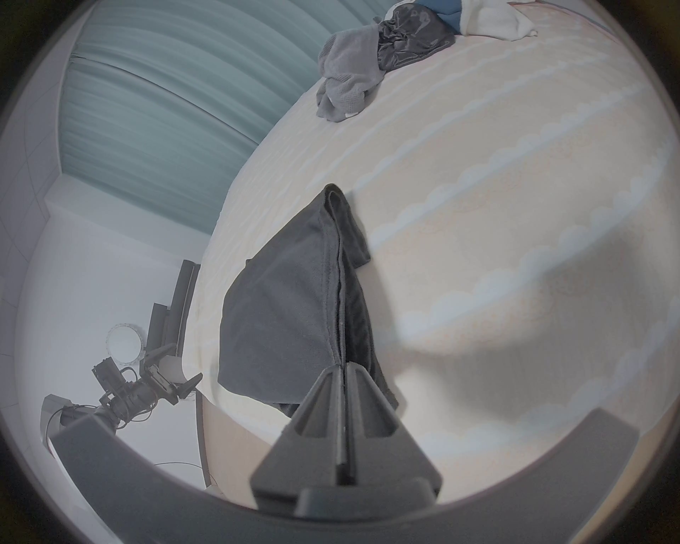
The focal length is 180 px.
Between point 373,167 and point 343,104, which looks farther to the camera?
point 343,104

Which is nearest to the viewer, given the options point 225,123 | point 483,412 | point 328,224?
point 483,412

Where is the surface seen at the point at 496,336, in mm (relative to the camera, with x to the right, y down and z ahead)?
(84, 34, 77)

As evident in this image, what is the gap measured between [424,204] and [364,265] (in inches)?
2.68

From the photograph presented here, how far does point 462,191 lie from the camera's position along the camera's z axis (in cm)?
11.0

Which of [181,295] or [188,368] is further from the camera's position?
[181,295]

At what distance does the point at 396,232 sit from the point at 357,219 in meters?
0.05

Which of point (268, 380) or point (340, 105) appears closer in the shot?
point (268, 380)

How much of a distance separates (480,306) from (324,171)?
252 millimetres

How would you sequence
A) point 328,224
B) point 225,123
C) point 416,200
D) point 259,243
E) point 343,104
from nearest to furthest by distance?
point 416,200
point 328,224
point 343,104
point 259,243
point 225,123

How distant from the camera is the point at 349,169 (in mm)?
209

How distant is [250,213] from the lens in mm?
455

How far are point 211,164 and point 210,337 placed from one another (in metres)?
1.75

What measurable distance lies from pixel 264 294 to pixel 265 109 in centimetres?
158.3

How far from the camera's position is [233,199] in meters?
0.82

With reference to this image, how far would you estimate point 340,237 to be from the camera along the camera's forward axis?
14.5 cm

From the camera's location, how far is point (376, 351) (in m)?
0.12

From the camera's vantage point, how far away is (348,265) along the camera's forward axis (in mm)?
140

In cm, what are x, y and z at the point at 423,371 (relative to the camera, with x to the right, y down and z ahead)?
(5.1, 5.9, 9.7)

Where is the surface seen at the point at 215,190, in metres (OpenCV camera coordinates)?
(-1.324, -0.875, 1.621)

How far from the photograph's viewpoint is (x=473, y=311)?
8.9cm

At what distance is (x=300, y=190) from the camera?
0.28m

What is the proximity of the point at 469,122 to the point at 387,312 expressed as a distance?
0.18 meters
